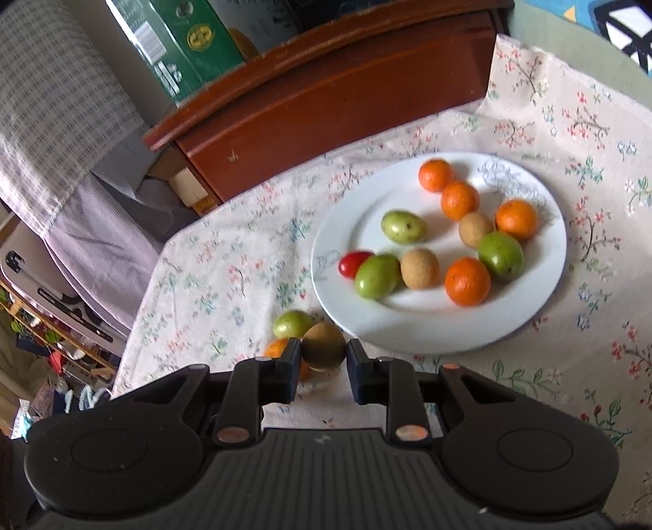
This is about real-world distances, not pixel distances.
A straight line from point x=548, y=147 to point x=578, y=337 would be eight inches long.
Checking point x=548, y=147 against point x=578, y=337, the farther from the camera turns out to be point x=548, y=147.
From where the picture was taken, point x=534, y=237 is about seven inches away.
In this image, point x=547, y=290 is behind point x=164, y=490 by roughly four inches.
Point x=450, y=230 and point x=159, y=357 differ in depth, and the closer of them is point x=450, y=230.
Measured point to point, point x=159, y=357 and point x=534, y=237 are fifteen inches apart.
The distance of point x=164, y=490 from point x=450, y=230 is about nine inches.
